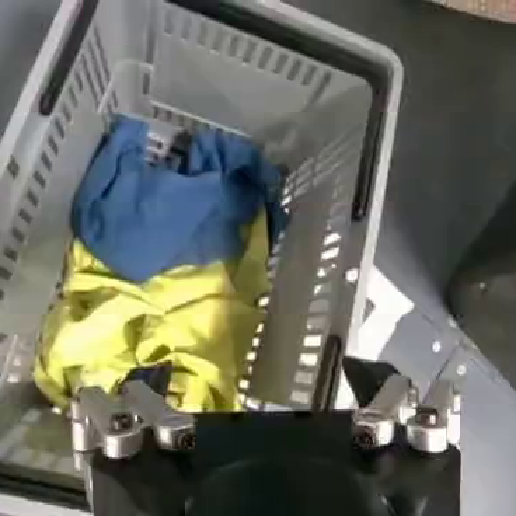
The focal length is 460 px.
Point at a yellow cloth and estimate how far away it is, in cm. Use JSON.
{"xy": [180, 320], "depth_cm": 47.9}
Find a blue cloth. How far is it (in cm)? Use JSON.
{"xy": [161, 213], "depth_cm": 47.0}
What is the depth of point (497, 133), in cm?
74.0
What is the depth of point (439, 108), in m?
0.723
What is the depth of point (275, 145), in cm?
57.6
